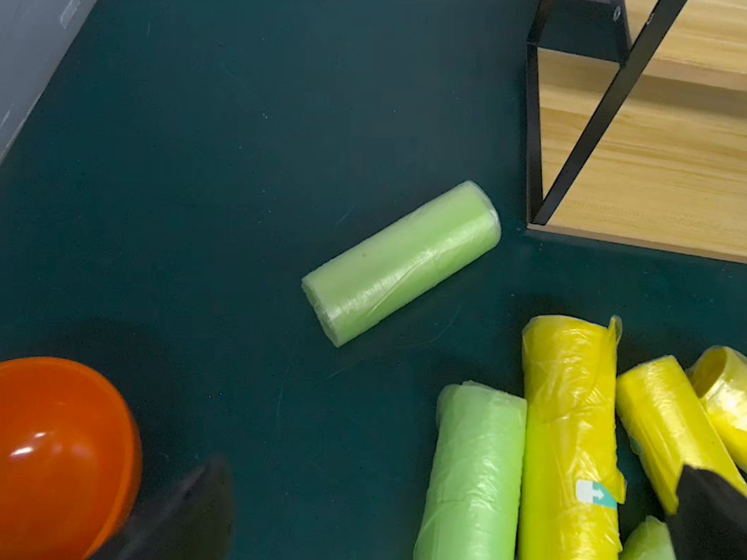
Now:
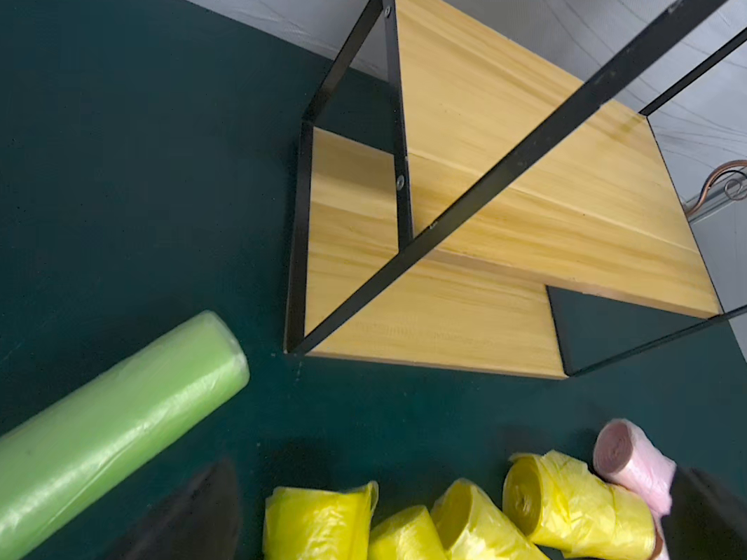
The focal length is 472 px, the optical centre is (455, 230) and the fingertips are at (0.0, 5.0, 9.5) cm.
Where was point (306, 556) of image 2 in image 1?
[559, 363]
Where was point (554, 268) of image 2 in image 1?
out of view
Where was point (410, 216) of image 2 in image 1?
[627, 34]
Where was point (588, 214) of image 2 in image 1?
out of view
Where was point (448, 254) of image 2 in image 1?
[665, 67]
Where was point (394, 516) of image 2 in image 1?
[644, 362]
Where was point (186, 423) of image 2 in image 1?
[457, 262]
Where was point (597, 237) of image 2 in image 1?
out of view
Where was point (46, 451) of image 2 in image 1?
[373, 256]
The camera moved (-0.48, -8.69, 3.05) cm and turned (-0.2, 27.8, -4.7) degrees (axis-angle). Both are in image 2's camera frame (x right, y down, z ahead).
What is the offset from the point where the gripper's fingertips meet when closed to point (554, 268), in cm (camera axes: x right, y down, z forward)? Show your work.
In image 1: out of view, so can't triangulate
Depth by eye ≈ 27.4 cm
Right of the camera = (x − centre x) × depth ÷ focal length = (554 − 455) × 27.4 ÷ 472 = 5.7 cm
Down from the camera = (y − centre y) × depth ÷ focal length = (268 − 230) × 27.4 ÷ 472 = 2.2 cm
From the fingertips = (right, down, depth) − fingertips = (5.7, 2.2, 27.4) − (0.0, 5.0, 9.5) = (5.7, -2.8, 17.9) cm
Between the fingers? no
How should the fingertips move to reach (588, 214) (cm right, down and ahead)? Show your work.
In image 1: out of view, so can't triangulate
Depth by eye ≈ 32.1 cm
Right of the camera = (x − centre x) × depth ÷ focal length = (588 − 455) × 32.1 ÷ 472 = 9.0 cm
Down from the camera = (y − centre y) × depth ÷ focal length = (214 − 230) × 32.1 ÷ 472 = -1.1 cm
From the fingertips = (right, down, depth) − fingertips = (9.0, -1.1, 32.1) − (0.0, 5.0, 9.5) = (9.0, -6.1, 22.6) cm
Between the fingers? no
